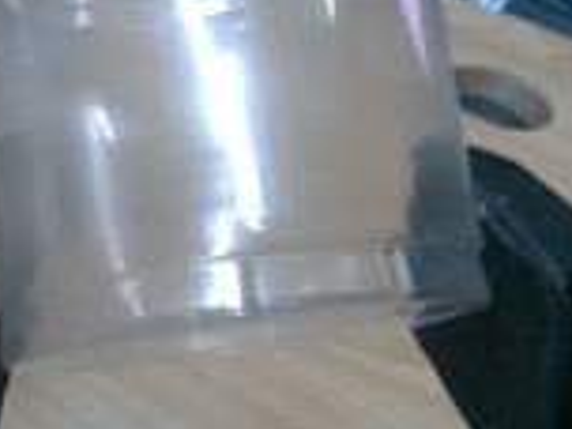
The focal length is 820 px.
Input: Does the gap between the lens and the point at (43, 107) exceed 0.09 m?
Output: Nope
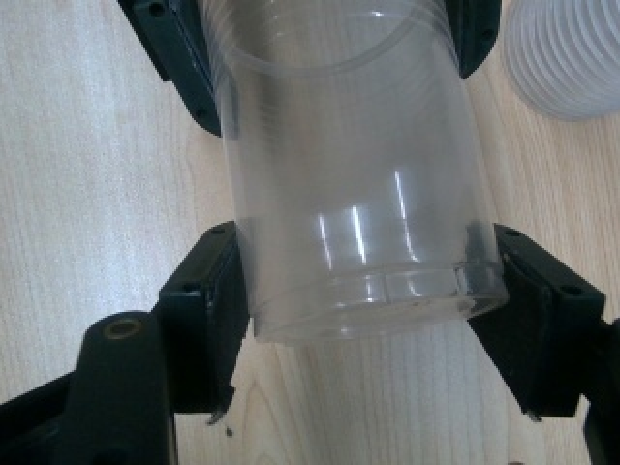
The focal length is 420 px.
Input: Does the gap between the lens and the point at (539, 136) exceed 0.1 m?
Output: Yep
